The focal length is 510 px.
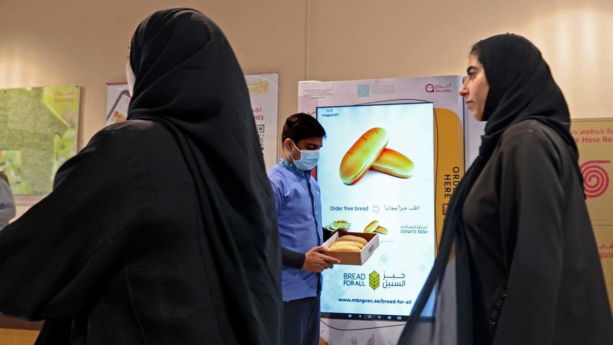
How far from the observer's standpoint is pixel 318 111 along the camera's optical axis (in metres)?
3.58

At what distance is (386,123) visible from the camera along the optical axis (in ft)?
11.4

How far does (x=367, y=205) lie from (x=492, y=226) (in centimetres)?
206

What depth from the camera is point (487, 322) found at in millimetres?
1362

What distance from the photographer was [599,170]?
127 inches

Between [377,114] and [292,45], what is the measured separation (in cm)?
90

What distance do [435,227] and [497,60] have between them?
6.27 ft

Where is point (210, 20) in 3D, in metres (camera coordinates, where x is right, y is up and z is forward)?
(-0.19, 0.31, 1.04)

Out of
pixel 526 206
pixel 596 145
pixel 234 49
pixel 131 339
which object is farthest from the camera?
pixel 234 49

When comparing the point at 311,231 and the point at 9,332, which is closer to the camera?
the point at 9,332

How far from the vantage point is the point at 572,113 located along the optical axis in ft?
11.1

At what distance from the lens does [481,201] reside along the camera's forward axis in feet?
4.66

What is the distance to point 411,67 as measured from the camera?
3658 millimetres

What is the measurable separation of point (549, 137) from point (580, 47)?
247 centimetres

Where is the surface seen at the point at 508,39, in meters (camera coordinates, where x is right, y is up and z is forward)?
(0.62, 0.41, 1.58)

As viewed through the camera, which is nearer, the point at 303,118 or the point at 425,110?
the point at 303,118

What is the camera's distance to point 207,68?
0.96 m

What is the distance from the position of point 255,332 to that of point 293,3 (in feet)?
11.1

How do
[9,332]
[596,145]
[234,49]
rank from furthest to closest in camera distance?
[234,49]
[596,145]
[9,332]

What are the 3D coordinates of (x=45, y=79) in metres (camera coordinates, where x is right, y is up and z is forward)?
(-2.26, 0.81, 4.45)

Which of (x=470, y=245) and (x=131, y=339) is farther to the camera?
(x=470, y=245)

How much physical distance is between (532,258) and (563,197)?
0.20 m

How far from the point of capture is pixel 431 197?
3.36 m
